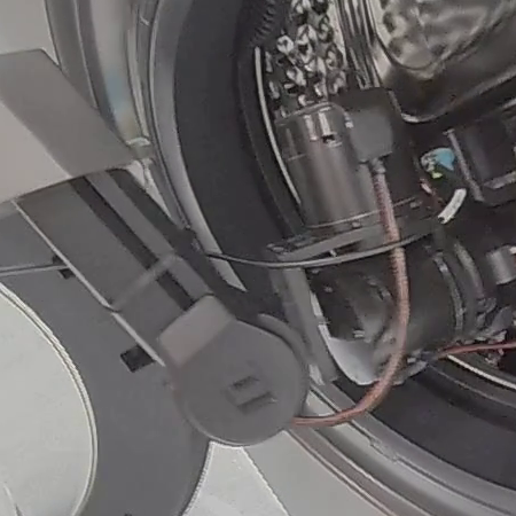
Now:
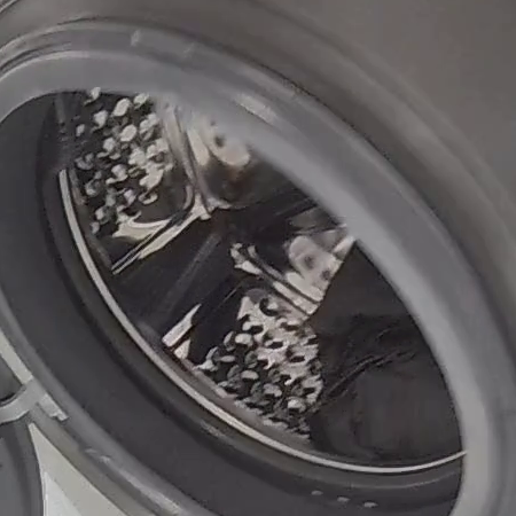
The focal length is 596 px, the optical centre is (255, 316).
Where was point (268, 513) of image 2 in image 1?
[474, 448]
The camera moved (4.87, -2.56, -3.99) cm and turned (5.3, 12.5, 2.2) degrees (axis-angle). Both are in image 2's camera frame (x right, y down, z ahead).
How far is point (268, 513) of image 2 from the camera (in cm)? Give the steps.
Match in image 1: (474, 448)
Lens distortion: too large to triangulate
Estimated depth ≈ 38.3 cm
